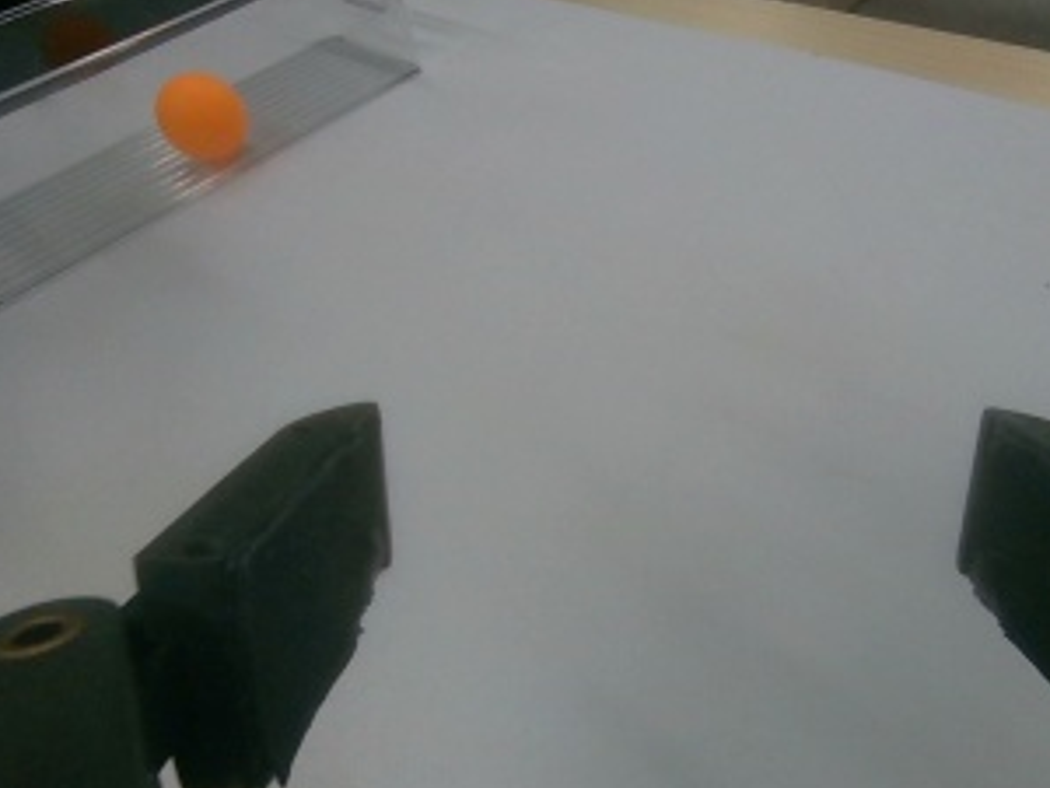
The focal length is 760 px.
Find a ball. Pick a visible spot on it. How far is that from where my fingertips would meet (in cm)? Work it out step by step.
Where the fingertips would meet: pixel (664, 436), depth ≈ 11.2 cm
Ball: pixel (201, 117), depth ≈ 35.5 cm
Ahead = object depth − fingertip depth = 35.5 − 11.2 = 24.3 cm
Right of the fingertips ≈ -19.8 cm
Down from the fingertips ≈ -13.6 cm
Distance = √(ahead² + right² + down²) = √(24.3² + (-19.8)² + (-13.6)²) = 34.2 cm
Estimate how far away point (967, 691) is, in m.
0.178
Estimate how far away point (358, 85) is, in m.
0.408
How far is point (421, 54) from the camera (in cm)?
44.5
